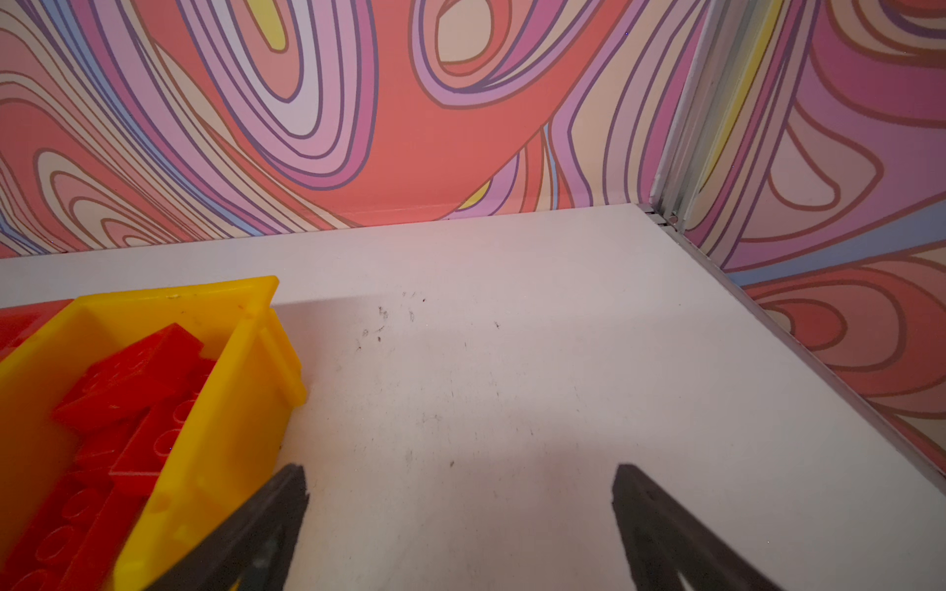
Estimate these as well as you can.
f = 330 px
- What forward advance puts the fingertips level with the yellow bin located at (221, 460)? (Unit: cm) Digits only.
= 3.5
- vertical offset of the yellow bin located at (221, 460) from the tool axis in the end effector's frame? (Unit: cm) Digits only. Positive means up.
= -3.5
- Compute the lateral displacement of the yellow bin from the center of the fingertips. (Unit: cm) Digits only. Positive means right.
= -9.7
